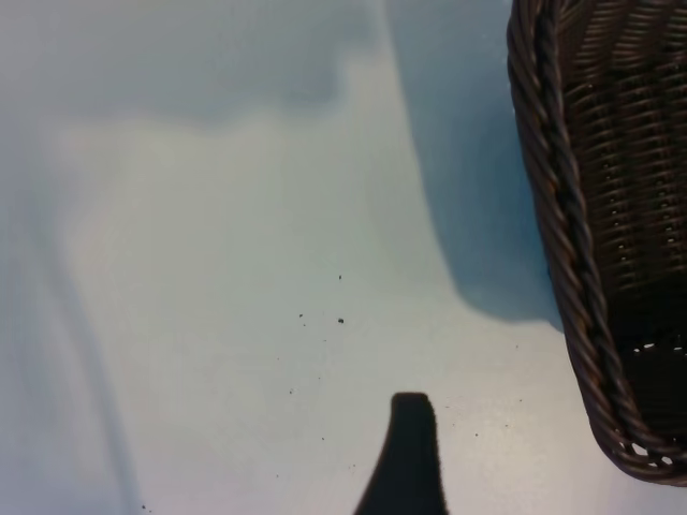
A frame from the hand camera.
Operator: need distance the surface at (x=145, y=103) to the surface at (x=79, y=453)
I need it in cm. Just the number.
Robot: 22.9
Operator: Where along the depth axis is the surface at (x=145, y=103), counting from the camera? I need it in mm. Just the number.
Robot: 357
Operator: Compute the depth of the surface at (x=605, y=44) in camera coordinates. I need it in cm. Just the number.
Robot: 34.5
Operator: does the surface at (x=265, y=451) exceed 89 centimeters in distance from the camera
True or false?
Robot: false
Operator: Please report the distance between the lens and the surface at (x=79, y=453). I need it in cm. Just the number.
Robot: 36.0
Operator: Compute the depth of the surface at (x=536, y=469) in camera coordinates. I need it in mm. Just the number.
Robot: 384
